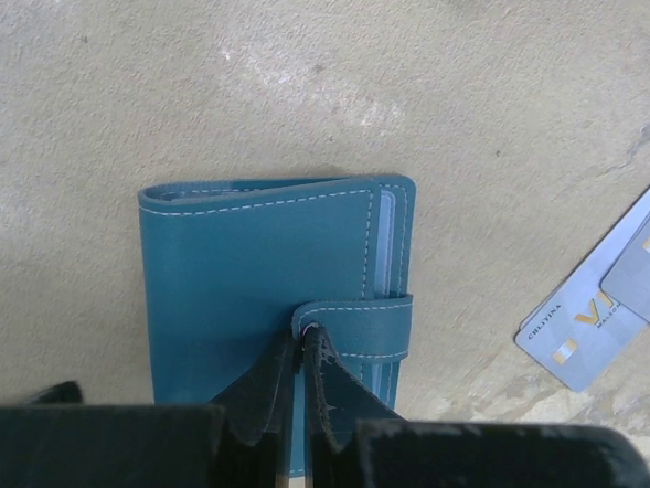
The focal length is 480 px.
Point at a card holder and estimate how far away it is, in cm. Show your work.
Location: (277, 255)
Edge pixels: (146, 290), (406, 290)
Size in the image = 406 - 146 = 260 px
True size ≈ 8.0 cm
Distance = focal length × true size / size in the image = 480 × 8.0 / 260 = 14.8 cm
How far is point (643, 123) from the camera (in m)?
0.171
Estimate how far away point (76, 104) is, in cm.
11.9
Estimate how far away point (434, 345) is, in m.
0.186
